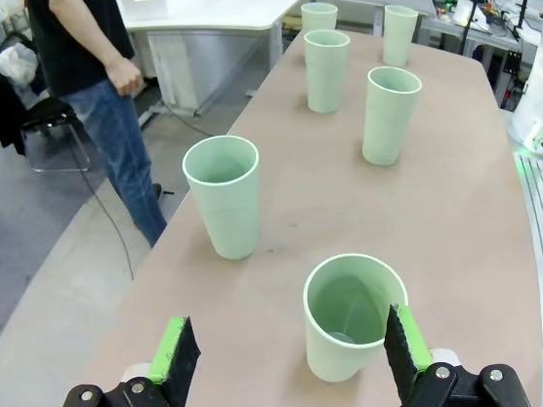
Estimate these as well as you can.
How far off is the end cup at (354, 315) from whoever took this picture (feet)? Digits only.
1.2

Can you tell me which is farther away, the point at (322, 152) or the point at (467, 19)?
point at (467, 19)

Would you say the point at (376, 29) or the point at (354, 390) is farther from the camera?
point at (376, 29)

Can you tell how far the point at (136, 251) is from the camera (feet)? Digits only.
5.4

